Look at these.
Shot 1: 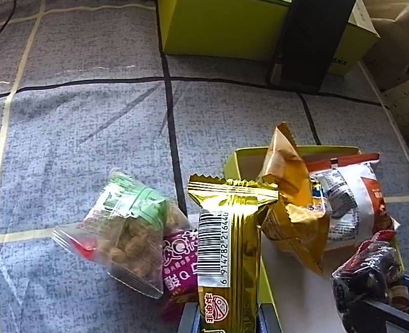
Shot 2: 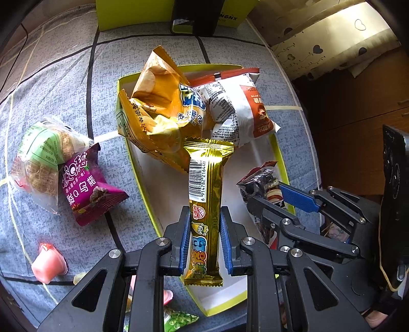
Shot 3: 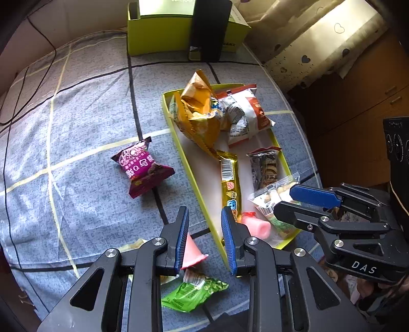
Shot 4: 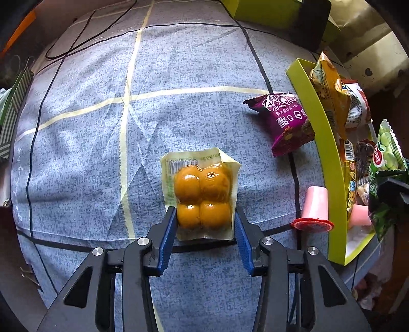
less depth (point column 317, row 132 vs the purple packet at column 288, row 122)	The purple packet at column 288, row 122
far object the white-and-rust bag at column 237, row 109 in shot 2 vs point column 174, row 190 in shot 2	Point column 174, row 190 in shot 2
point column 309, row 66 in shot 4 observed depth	14.8 cm
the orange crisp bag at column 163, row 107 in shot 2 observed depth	11.8 cm
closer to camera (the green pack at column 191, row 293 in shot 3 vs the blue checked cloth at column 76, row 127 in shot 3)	The green pack
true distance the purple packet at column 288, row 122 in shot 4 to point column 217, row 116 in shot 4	6.9 cm
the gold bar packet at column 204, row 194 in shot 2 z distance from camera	10.7 cm
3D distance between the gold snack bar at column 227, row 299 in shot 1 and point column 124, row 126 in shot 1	22.3 cm
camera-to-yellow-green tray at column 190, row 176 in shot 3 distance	19.7 cm
